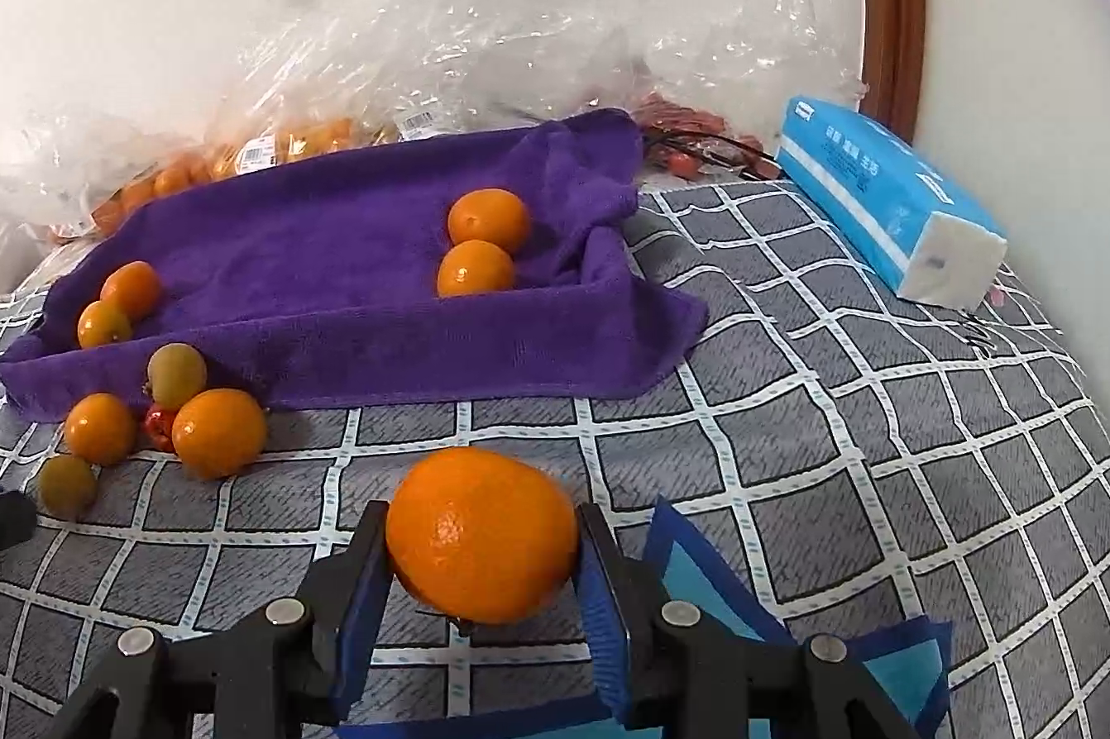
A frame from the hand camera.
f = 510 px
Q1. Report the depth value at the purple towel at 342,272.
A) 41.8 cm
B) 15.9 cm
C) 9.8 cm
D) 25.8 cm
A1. D) 25.8 cm

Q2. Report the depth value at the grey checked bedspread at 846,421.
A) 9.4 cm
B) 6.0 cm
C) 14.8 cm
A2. C) 14.8 cm

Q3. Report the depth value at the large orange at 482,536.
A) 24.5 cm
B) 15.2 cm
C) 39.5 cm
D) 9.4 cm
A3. D) 9.4 cm

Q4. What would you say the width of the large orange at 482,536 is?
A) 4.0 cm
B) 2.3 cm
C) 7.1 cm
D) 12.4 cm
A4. A) 4.0 cm

